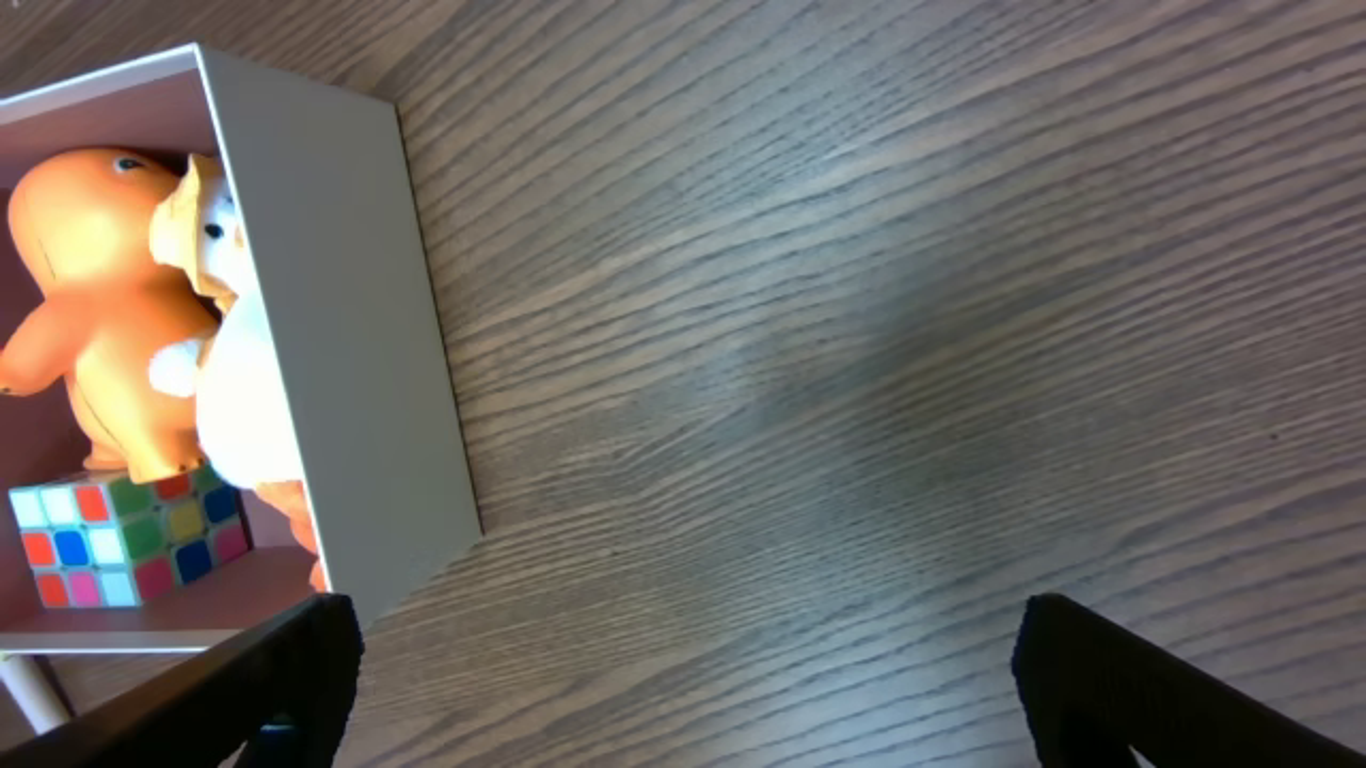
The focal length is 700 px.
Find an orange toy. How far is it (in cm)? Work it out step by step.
Position in the image: (120, 308)
Edge pixels: (101, 468), (119, 151)
Size in pixels = sqrt((119 - 101)**2 + (468 - 151)**2) = 318 px
True size ~ 13.4 cm
Depth = focal length * true size / size in pixels = 700 * 13.4 / 318 = 29.5 cm
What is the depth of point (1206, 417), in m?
0.233
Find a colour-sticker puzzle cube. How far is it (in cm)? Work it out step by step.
Position in the image: (124, 540)
Edge pixels: (119, 474), (147, 599)
Size in pixels = sqrt((147 - 119)**2 + (599 - 474)**2) = 128 px
True size ~ 5.5 cm
Depth = focal length * true size / size in pixels = 700 * 5.5 / 128 = 30.1 cm
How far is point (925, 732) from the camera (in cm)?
27.8
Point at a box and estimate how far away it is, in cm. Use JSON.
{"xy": [306, 141], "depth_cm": 23.1}
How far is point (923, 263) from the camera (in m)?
0.246
